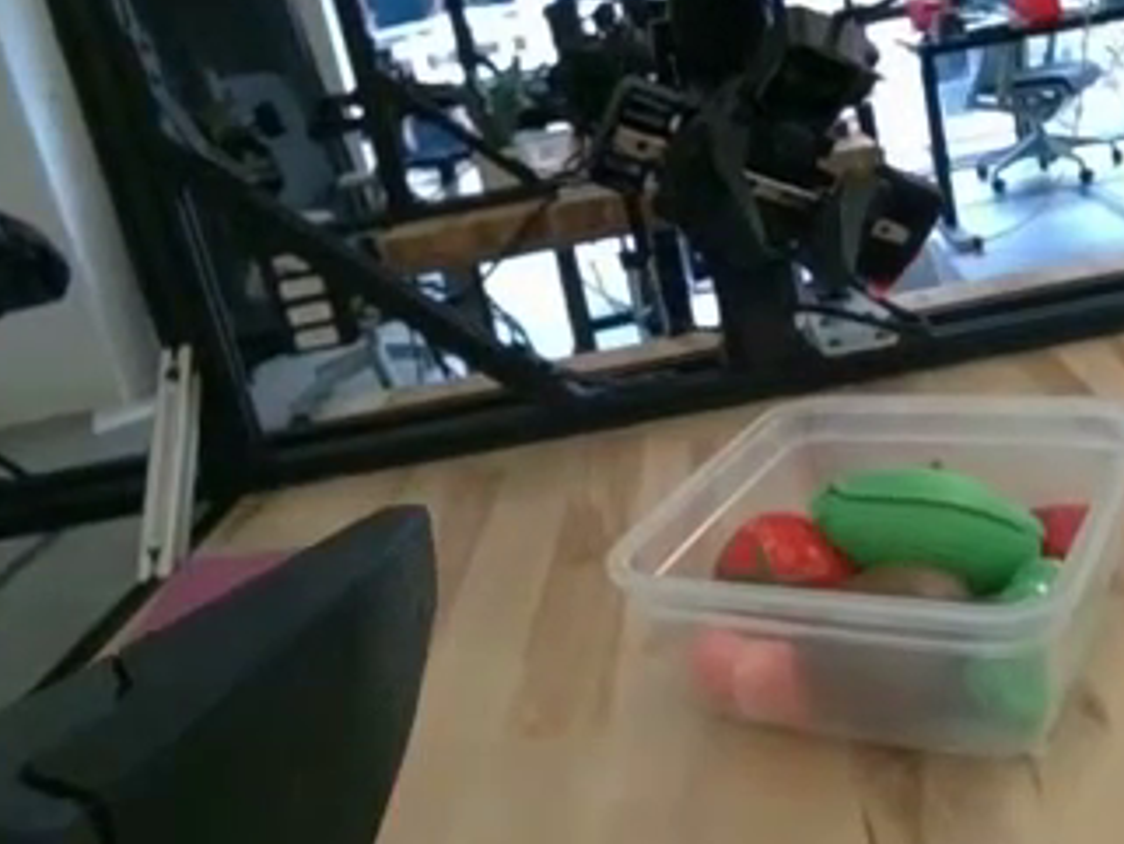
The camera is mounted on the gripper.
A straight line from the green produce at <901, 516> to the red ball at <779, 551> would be 4.9 centimeters long.
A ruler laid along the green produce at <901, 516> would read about 8.7 centimeters.
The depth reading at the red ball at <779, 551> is 44.3 centimeters.
